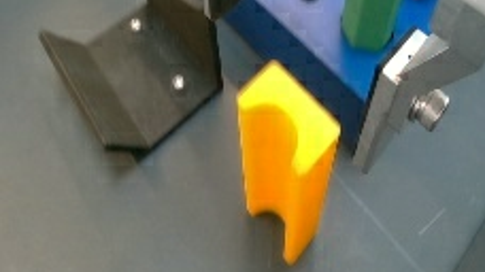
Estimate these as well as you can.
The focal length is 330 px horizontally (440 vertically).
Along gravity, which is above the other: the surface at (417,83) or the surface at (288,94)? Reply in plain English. The surface at (417,83) is higher.
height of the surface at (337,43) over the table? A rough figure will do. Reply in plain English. Its height is 5cm.
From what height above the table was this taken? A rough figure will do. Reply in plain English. It's 23cm up.
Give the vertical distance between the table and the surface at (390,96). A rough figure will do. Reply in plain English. It's 15cm up.
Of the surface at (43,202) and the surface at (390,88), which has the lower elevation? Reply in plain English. The surface at (43,202) is lower.
